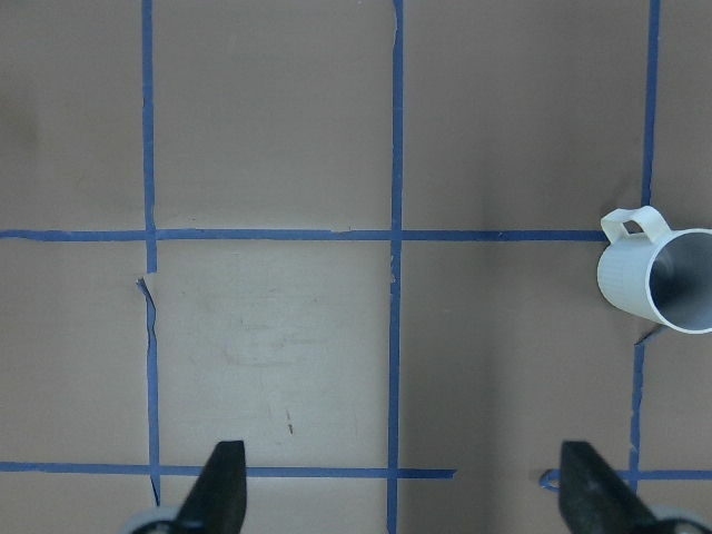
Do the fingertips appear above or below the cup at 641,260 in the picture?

below

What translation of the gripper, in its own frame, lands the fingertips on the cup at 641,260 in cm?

22.1 right / 3.6 up / 26.9 forward

